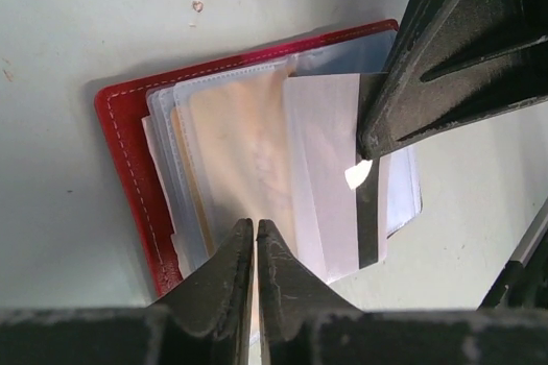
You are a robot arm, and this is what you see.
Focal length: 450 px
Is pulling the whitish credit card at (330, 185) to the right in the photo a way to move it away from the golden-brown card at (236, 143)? yes
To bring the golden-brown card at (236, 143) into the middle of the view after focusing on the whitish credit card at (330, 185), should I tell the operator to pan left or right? left
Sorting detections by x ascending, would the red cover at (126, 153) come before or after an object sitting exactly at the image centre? before
